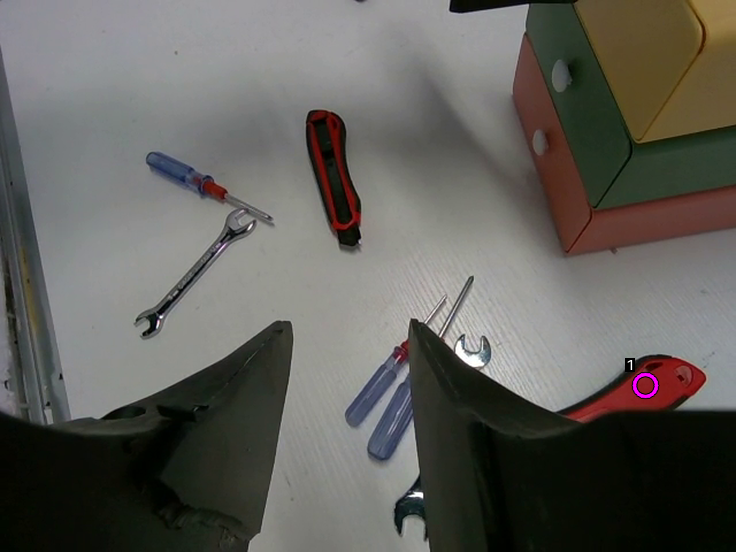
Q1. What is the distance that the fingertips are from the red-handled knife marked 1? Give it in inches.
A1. 10.7

